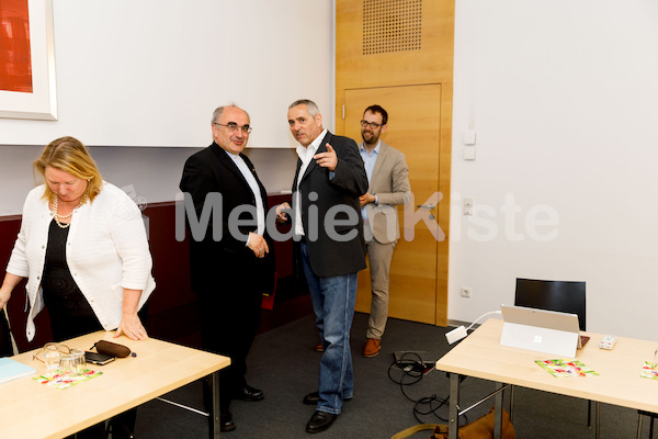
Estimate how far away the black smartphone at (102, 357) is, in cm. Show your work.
Opposite edges: (84, 353), (115, 359)
True span parallel to the image plane ~ 10.9 cm
Span in the image = sqrt((115 - 84)**2 + (359 - 353)**2) = 32 px
Focal length ~ 540 px
Depth = focal length * true span / span in the image = 540 * 10.9 / 32 = 183.9 cm
